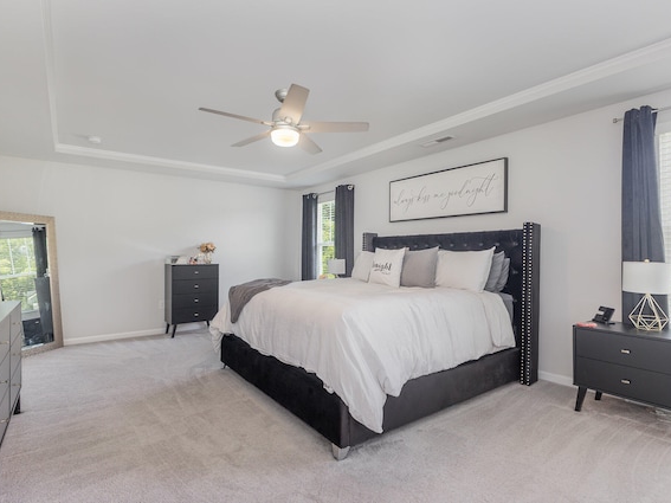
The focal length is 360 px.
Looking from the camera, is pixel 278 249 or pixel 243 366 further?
pixel 278 249

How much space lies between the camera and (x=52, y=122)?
3279 millimetres

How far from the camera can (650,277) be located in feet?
8.21

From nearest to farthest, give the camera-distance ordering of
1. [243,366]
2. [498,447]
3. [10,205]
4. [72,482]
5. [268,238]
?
[72,482], [498,447], [243,366], [10,205], [268,238]

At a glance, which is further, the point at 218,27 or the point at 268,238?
the point at 268,238

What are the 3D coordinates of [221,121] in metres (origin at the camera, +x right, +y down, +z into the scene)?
(-1.13, -1.29, 3.57)

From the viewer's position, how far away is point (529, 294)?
3.33 meters

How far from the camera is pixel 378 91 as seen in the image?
298cm

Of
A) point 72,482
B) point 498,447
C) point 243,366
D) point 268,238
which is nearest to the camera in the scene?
point 72,482

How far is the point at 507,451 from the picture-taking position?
2212mm

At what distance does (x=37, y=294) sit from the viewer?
4291 millimetres

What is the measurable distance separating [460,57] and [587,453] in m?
2.63

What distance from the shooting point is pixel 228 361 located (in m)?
3.49

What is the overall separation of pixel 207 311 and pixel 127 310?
3.68 feet

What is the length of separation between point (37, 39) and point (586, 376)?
4.21 metres

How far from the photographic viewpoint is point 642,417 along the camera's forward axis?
8.80 ft

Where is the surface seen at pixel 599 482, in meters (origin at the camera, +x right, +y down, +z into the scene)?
(1.38, 1.21, 1.94)

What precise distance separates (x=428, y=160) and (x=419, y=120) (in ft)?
3.27

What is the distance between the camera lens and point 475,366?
2898 millimetres

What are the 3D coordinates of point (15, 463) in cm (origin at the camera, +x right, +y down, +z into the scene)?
(-181, 120, 199)

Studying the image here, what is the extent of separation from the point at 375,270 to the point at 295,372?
1703 mm

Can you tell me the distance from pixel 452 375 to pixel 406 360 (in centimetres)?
59
